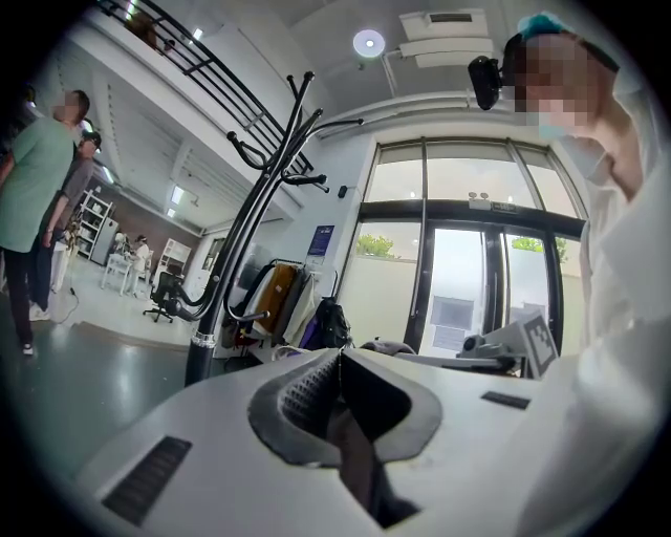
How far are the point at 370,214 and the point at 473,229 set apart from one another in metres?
1.34

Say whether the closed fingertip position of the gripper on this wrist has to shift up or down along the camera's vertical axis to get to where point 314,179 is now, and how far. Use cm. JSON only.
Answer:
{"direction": "up", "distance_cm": 25.2}

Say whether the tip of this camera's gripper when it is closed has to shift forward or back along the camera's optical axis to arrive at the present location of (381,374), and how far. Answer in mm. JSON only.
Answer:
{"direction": "back", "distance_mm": 39}

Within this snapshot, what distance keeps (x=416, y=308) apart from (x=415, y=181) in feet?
6.21

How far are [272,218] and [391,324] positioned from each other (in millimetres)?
2707

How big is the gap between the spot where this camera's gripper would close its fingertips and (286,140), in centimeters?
41.3

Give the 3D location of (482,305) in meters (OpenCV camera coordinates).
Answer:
(1.429, 0.354, 1.228)

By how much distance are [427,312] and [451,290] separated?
0.35 metres

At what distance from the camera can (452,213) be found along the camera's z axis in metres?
1.62

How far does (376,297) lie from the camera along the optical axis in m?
1.77

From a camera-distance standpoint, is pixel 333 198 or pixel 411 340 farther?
pixel 333 198

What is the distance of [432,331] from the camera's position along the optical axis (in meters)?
1.39

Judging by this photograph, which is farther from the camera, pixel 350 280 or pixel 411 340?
pixel 350 280

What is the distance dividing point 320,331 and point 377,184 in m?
2.44

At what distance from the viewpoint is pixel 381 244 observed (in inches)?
78.38

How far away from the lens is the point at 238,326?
5.299 ft

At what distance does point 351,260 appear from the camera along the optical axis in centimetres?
208.6

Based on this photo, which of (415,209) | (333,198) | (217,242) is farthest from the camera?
(217,242)

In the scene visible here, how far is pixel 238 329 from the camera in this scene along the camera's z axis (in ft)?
5.26

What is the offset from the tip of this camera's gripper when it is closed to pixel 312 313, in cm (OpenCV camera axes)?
(-24.8, 34.3, 130.7)

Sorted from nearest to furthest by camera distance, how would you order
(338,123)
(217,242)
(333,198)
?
(338,123) → (333,198) → (217,242)

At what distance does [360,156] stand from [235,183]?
220.6 cm

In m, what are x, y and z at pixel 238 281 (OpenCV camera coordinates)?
(-1.364, 0.155, 1.930)

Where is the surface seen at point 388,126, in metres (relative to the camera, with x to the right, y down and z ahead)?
(0.954, -2.785, 2.345)

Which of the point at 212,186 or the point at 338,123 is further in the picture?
the point at 212,186

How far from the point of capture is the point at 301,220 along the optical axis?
94.69 inches

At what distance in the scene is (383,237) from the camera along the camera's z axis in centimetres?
201.6
